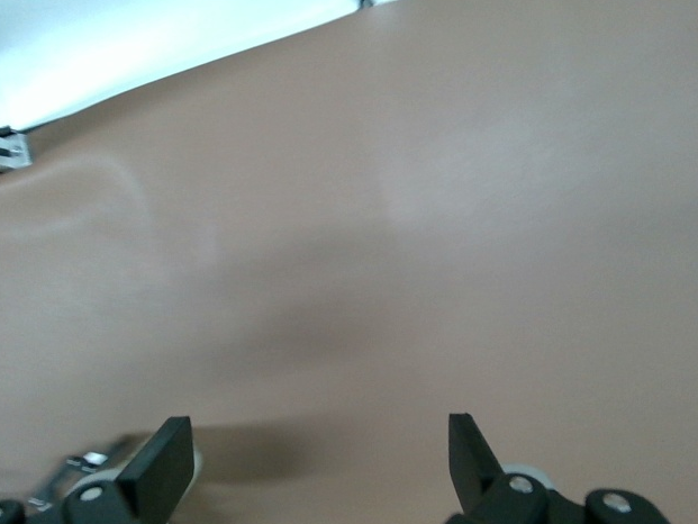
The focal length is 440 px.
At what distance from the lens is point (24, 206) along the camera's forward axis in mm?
539

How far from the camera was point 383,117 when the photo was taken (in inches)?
19.19

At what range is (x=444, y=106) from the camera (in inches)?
18.90

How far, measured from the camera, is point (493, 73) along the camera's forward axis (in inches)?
18.57

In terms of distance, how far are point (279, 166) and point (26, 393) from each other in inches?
17.59

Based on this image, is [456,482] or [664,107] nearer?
[456,482]

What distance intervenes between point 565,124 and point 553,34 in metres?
0.096

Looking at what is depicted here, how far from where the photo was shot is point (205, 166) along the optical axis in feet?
1.681

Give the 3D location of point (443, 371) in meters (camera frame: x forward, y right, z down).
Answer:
(0.512, 0.111, 0.129)

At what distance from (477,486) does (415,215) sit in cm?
39.9

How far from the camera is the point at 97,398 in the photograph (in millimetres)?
556

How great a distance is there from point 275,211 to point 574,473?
0.471 metres

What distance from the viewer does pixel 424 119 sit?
484mm

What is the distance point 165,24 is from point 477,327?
50.0cm

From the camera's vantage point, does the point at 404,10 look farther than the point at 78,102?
No

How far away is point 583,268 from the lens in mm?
485

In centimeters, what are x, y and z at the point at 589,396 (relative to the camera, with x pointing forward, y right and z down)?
(49.9, 27.9, 15.6)

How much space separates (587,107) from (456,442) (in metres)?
0.457

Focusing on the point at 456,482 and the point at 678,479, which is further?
the point at 678,479

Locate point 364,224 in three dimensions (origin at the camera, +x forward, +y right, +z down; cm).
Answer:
(50.2, 1.8, -4.3)

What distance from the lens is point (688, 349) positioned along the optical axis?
48.3 centimetres

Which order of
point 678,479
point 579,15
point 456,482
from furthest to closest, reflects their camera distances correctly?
point 678,479
point 579,15
point 456,482

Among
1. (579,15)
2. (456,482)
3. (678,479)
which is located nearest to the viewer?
(456,482)
